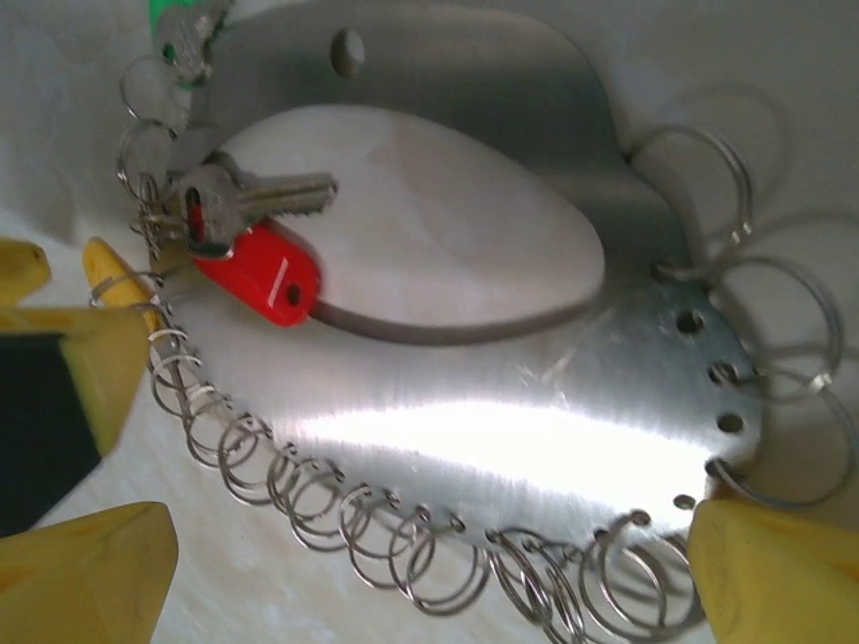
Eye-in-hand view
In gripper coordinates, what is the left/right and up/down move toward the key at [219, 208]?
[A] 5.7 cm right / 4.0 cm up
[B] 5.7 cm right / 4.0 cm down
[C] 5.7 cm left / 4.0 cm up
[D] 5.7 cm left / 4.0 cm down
[C]
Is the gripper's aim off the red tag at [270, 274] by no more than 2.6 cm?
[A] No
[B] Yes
[A]
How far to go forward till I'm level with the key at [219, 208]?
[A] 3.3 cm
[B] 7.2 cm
[B]
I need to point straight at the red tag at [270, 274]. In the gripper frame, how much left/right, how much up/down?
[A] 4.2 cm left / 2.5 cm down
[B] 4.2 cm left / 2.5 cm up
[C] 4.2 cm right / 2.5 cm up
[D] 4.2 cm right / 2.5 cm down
[B]
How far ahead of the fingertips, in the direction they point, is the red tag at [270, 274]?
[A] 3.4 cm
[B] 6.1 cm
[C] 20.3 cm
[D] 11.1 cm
[B]
